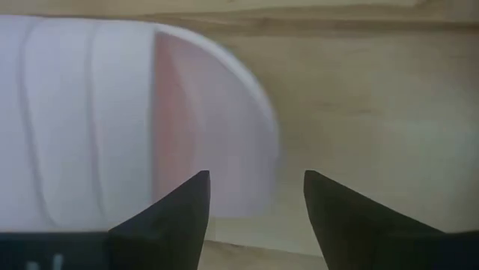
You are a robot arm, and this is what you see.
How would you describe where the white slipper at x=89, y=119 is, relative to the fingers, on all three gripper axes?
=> 2.8 inches left, 1.1 inches up, 0.1 inches back
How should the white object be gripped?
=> Line the fingers up with its thin raised rim and close gently so it isn't crushed.
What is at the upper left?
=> It is a white item with a ribbed, padded-looking cover and a rounded open end, which looks like a slipper.
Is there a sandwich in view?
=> No, there is no sandwich in the photo.
